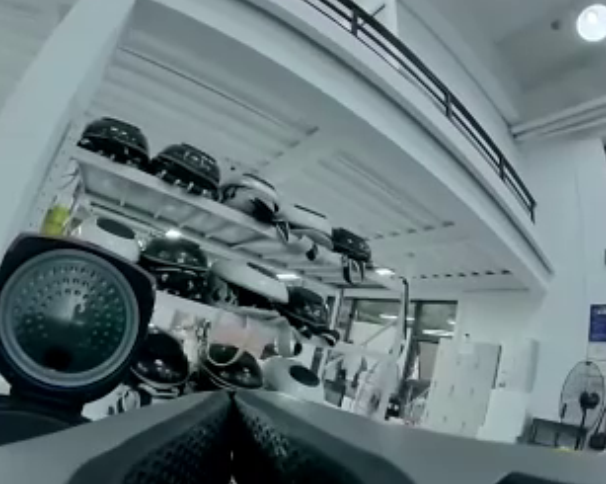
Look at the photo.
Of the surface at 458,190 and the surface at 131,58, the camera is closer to the surface at 131,58.
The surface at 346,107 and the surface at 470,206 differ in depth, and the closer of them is the surface at 346,107.
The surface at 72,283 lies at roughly 0.38 meters from the camera.
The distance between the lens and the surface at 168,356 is 1.15 meters.
